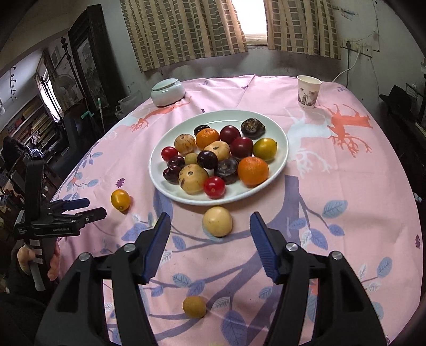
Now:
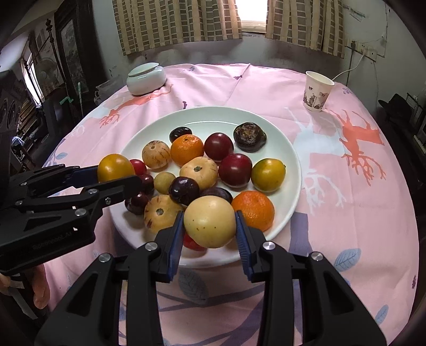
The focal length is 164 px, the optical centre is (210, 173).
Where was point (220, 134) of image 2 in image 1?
[230, 126]
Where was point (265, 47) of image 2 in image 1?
[268, 58]
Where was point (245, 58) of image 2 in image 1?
[251, 69]
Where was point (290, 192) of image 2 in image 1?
[281, 159]
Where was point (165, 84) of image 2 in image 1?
[184, 97]
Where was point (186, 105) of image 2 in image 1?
[204, 111]
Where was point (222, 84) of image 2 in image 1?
[232, 94]
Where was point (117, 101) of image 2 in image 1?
[143, 111]
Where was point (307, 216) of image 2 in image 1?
[297, 178]
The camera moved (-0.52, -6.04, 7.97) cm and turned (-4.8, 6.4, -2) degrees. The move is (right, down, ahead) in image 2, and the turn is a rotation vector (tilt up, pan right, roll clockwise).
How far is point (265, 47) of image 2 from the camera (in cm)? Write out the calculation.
Same point in image 1: (268, 58)
Lens distortion: too large to triangulate
Depth by eye ≈ 74.4 cm
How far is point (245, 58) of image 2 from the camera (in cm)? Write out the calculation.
Same point in image 1: (251, 69)
Lens distortion: too large to triangulate
Depth by eye ≈ 84.4 cm
